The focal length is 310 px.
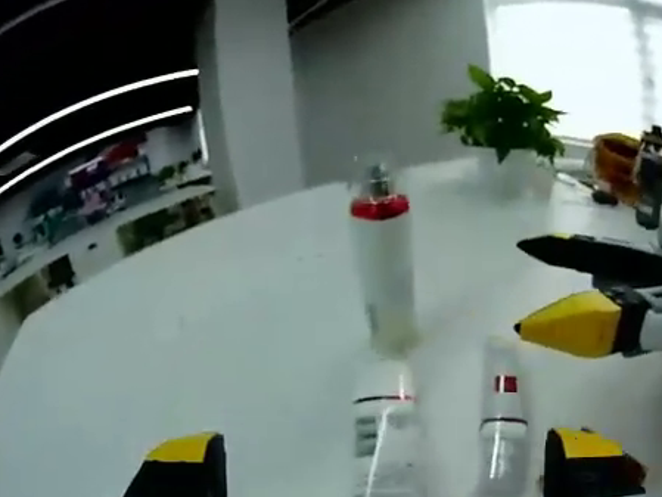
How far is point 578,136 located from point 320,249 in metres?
2.077

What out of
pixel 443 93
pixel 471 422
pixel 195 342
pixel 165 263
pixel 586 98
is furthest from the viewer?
pixel 443 93

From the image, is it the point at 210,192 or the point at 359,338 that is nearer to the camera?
the point at 359,338

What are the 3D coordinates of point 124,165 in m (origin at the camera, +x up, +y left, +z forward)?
(1.358, 3.179, 3.910)

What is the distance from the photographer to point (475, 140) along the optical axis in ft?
2.587

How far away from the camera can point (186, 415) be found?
0.725 feet

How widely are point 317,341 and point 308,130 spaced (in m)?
3.898

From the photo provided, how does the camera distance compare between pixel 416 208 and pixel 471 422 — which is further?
pixel 416 208

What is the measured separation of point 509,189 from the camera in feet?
2.373

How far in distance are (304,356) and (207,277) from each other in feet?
0.972

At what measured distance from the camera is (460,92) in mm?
2137

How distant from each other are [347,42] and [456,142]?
1.719m

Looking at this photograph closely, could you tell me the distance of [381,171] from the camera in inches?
8.78

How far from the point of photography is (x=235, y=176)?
2.624 m

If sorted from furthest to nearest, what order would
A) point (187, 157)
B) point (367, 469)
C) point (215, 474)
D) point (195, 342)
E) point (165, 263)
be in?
point (187, 157), point (165, 263), point (195, 342), point (367, 469), point (215, 474)

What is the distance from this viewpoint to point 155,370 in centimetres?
28.5

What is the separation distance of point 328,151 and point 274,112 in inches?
42.32

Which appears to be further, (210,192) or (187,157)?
(187,157)

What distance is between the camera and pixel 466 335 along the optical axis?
26.0 centimetres

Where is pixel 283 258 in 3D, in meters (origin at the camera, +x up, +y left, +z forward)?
(-0.016, 0.079, 0.517)

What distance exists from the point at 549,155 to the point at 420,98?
2.035m

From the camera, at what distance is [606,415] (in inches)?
5.27

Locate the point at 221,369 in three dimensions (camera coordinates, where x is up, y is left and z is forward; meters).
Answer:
(-0.112, 0.109, 0.274)
